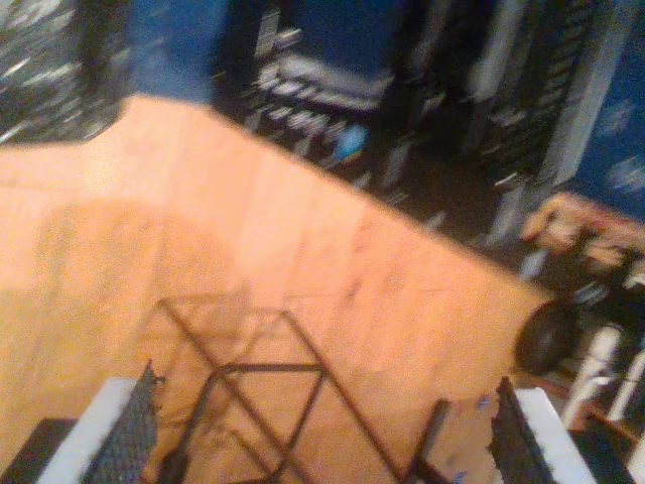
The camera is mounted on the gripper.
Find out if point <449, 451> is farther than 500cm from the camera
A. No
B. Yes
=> A. No
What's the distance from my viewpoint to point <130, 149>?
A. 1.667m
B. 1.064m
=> B. 1.064m
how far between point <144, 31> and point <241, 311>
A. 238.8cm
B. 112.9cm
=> B. 112.9cm
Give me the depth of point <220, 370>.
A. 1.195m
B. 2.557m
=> A. 1.195m
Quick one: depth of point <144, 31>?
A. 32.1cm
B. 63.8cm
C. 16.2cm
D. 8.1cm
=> A. 32.1cm
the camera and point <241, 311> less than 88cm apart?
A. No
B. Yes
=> A. No
